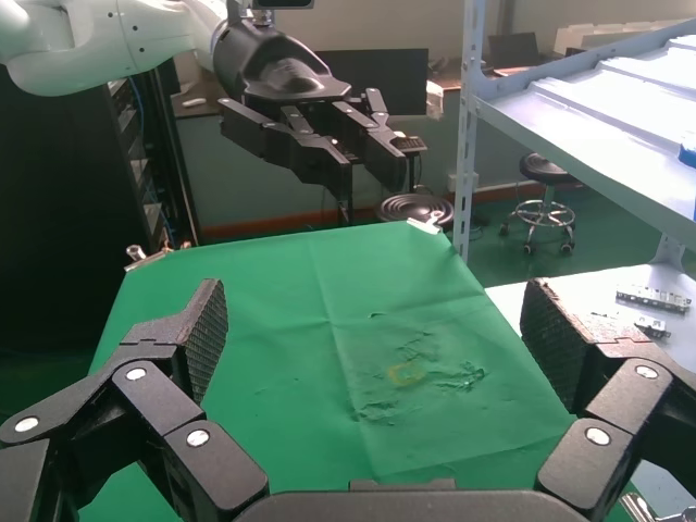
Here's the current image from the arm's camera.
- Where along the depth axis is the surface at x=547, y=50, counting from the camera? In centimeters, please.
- 270.4 centimeters.
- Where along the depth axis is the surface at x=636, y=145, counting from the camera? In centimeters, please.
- 49.9 centimeters.
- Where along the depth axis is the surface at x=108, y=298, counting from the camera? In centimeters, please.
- 177.1 centimeters.
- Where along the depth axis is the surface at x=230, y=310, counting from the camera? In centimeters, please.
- 72.9 centimeters.
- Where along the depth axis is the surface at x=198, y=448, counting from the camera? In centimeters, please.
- 7.9 centimeters.
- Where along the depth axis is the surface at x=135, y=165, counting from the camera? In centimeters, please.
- 182.9 centimeters.
